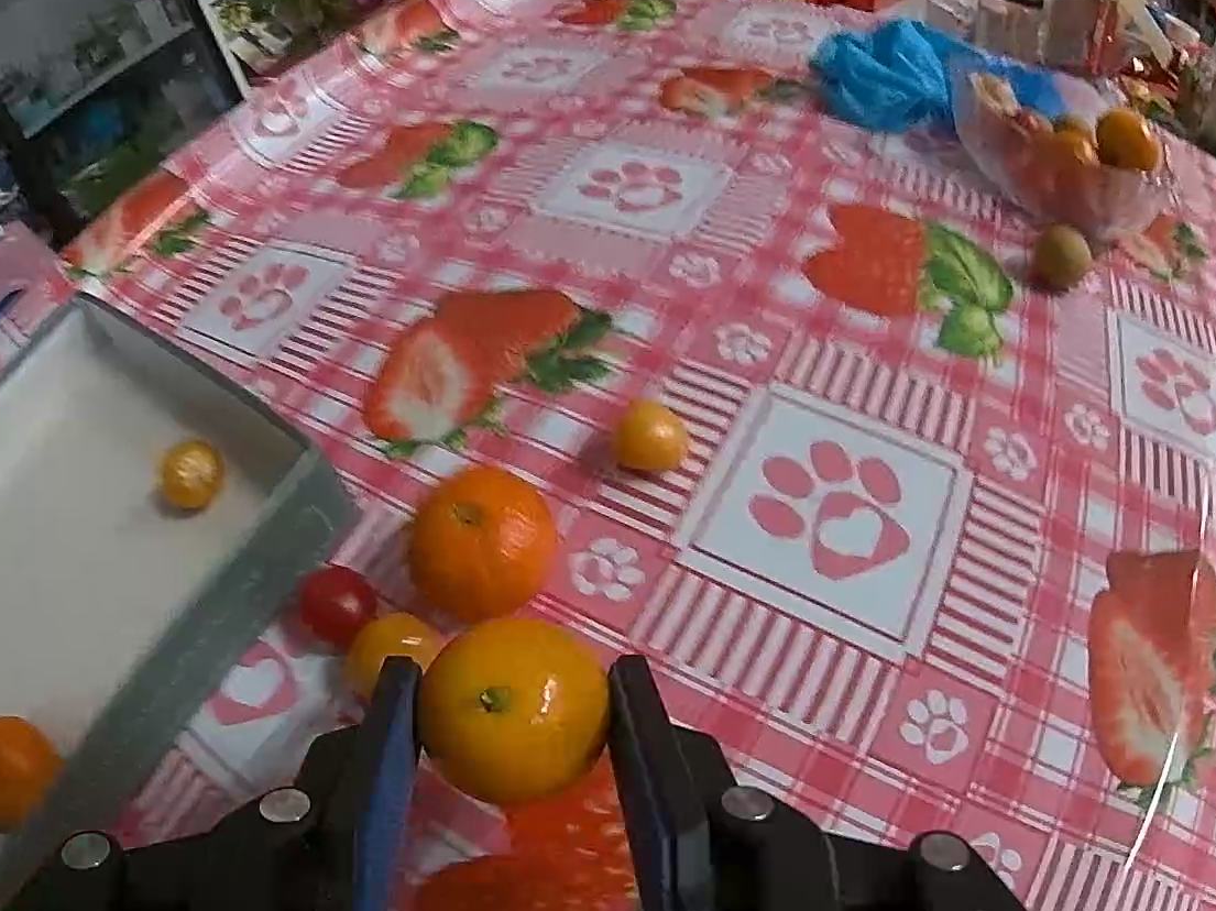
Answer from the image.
the tomato near (336, 602) is the destination; in depth from the camera, the small orange fruit near (513, 706) goes farther
Centring the tomato near (336, 602) horizontally in the photo means moving it to the right.
